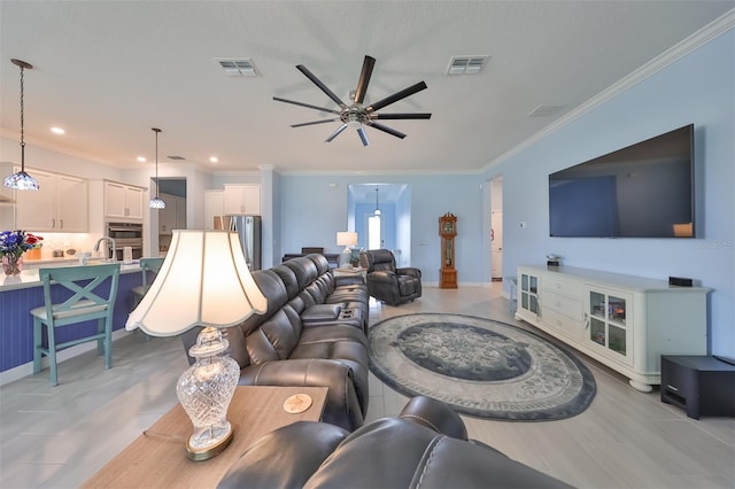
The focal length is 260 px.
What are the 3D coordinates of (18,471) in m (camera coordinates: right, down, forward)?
(-1.84, 1.20, 1.36)

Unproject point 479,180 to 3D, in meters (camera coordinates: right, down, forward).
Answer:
(2.63, -1.50, 6.05)

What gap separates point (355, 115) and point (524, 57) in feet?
5.12

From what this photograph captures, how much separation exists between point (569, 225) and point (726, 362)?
1840mm

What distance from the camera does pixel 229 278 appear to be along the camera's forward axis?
0.79 metres

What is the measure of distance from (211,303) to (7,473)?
186cm

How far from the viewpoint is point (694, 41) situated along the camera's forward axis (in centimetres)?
206

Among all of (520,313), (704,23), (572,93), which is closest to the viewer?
(704,23)

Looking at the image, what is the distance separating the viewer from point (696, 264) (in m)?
2.09

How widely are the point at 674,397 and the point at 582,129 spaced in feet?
9.51

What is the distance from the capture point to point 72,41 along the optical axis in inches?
82.9

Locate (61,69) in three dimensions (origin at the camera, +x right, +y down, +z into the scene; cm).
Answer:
(-291, -166, 245)

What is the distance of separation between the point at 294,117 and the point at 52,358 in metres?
3.33

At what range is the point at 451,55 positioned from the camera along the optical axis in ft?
7.33

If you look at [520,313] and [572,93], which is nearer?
[572,93]

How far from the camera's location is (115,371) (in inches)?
91.0

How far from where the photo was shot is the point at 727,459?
1416 mm

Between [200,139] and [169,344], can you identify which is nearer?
[169,344]

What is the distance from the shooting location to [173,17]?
1.89 meters

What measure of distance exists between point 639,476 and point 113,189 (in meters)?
7.36

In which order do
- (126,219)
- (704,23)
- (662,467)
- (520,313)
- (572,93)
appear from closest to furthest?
1. (662,467)
2. (704,23)
3. (572,93)
4. (520,313)
5. (126,219)

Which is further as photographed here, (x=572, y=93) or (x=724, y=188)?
(x=572, y=93)

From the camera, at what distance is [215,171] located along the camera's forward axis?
609cm
